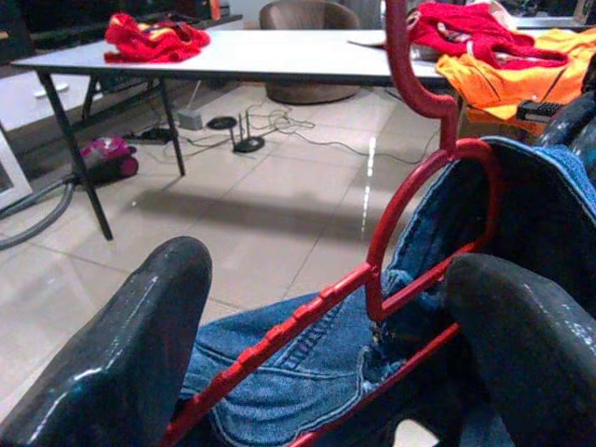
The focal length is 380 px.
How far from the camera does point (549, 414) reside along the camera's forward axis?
62 millimetres

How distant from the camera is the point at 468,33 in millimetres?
906

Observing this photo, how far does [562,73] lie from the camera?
2.521 ft

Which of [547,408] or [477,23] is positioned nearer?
[547,408]

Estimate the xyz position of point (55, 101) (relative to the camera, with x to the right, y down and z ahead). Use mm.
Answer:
(-767, -383, 1186)

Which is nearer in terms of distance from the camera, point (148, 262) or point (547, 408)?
point (547, 408)

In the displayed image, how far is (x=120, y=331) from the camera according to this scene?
0.199 feet

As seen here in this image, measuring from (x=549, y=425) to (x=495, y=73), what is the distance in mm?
894

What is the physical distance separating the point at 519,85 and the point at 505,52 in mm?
133

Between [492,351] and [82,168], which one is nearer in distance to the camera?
[492,351]

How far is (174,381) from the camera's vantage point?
0.235 ft

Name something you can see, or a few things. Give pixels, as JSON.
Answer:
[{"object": "red hanger", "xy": [418, 186]}]

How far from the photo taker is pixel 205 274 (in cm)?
9.5

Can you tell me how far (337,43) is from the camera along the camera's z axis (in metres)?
1.15

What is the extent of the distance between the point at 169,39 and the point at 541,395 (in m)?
1.25

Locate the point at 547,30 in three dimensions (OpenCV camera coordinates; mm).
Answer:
(825, -644, 1262)

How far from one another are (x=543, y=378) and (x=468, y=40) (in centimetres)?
100.1

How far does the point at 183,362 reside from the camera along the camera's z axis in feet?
0.25
